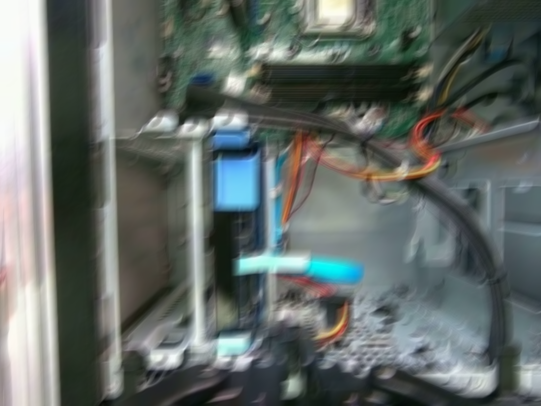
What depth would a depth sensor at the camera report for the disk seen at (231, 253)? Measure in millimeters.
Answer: 177 millimetres, roughly.
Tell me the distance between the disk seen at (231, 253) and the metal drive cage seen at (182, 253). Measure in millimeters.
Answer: Best guess: 166 millimetres.
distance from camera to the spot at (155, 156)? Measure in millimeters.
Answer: Depth: 264 millimetres.
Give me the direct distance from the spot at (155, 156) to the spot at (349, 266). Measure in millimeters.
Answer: Estimated: 175 millimetres.
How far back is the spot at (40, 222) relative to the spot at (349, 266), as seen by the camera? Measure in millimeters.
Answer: Roughly 156 millimetres.
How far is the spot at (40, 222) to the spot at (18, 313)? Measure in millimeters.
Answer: My estimate is 95 millimetres.
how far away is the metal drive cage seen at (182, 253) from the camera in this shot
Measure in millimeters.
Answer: The camera is 327 millimetres from the metal drive cage seen at (182, 253).
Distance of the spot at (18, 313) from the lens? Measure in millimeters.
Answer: 331 millimetres, roughly.
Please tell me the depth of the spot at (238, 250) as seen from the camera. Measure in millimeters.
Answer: Its depth is about 177 millimetres.
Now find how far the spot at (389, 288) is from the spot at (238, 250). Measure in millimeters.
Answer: Somewhere around 213 millimetres.
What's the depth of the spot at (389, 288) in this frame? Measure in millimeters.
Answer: Around 331 millimetres.
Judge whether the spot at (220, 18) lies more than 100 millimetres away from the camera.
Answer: Yes
